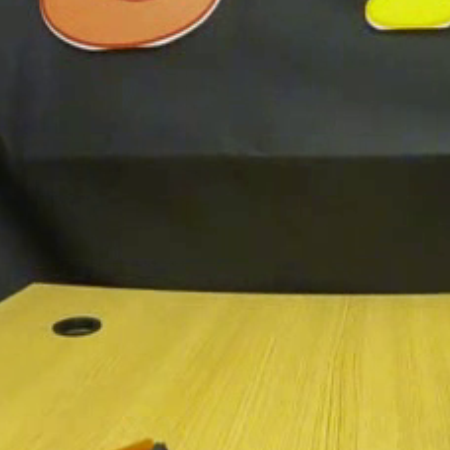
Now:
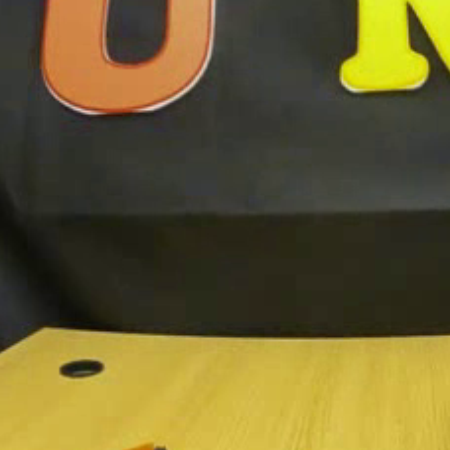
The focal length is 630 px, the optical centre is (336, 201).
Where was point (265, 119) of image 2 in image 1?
[282, 56]
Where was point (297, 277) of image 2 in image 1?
[313, 228]
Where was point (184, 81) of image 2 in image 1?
[195, 15]
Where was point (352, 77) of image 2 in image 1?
[378, 14]
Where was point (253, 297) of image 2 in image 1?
[265, 249]
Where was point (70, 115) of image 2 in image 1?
[69, 51]
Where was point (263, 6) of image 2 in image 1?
out of view
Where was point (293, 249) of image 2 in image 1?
[310, 197]
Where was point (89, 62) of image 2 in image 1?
out of view
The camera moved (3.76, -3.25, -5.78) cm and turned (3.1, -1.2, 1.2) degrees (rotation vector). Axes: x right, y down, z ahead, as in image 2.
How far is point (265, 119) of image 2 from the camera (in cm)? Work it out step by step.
Same point in image 1: (282, 56)
Lens distortion: too large to triangulate
Estimated depth ≈ 76.9 cm
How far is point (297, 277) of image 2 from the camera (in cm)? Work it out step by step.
Same point in image 1: (313, 228)
Lens distortion: too large to triangulate
Estimated depth ≈ 75.8 cm
